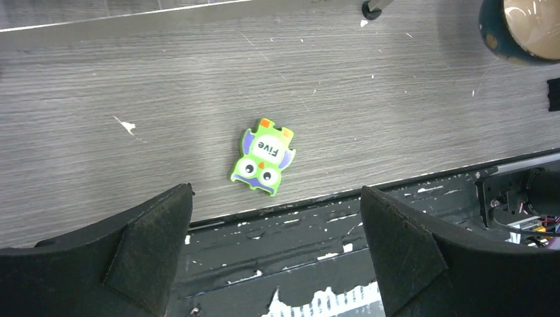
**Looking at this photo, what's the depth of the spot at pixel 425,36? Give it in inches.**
Approx. 14 in.

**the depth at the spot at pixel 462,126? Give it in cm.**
Approx. 38 cm.

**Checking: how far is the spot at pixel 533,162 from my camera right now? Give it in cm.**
Approx. 42 cm.

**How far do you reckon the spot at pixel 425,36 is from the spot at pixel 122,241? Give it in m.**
Approx. 0.40 m.

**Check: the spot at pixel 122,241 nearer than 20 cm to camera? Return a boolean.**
True

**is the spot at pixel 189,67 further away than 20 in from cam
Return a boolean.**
False

